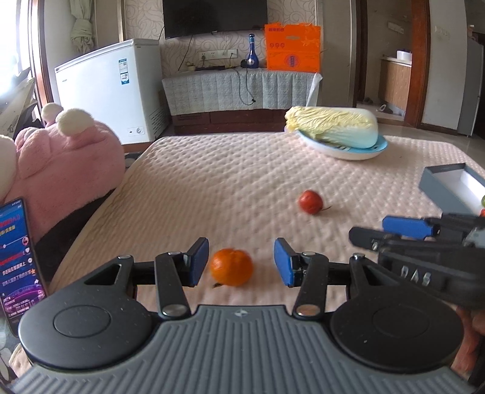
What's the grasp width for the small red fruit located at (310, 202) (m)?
~0.031 m
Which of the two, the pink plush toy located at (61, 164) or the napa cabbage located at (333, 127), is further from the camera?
the napa cabbage
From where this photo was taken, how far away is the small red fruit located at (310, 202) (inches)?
~10.8 in
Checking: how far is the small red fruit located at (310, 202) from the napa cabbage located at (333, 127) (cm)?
~22.0 cm
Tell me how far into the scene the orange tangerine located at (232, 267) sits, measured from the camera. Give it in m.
~0.191 m
